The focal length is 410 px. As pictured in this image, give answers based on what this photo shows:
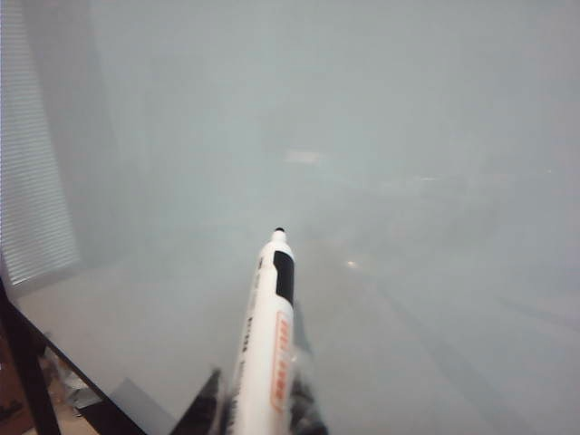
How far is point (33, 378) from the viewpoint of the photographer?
1.031 m

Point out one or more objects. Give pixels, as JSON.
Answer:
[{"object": "whiteboard", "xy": [408, 180]}, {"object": "white pen", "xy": [269, 335]}]

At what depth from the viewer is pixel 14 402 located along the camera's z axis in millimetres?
1255

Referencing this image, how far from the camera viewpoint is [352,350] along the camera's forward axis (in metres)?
0.256

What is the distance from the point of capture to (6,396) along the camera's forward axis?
1234mm

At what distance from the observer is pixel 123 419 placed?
0.544 meters

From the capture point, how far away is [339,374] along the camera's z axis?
0.267 metres
